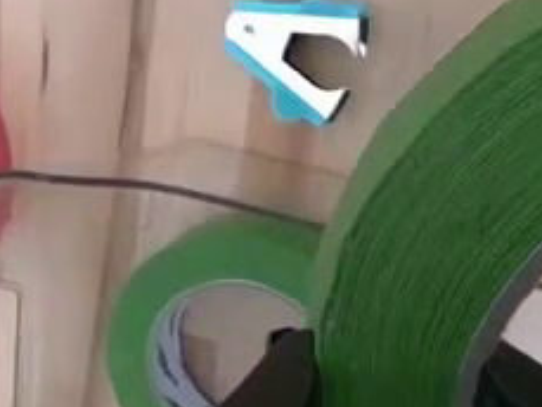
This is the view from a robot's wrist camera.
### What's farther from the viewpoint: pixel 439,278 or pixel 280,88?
pixel 280,88

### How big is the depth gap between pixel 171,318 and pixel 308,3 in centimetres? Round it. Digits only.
5

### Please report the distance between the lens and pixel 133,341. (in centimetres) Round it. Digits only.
32

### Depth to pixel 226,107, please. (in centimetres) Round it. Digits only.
31

